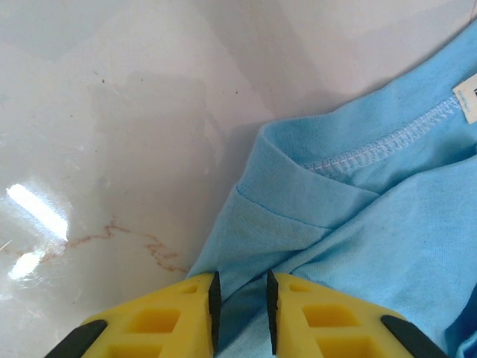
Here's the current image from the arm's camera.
1. In this wrist-cam shot, is the blue cloth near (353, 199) right of the fingers?
(A) Yes
(B) No
A
2. Let me know the depth of the blue cloth.
(A) 4.8 cm
(B) 37.2 cm
(C) 18.7 cm
(D) 9.4 cm
D
3. For the tool to point directly at the blue cloth, does it move up or down in the camera picture?
(A) up
(B) down
A
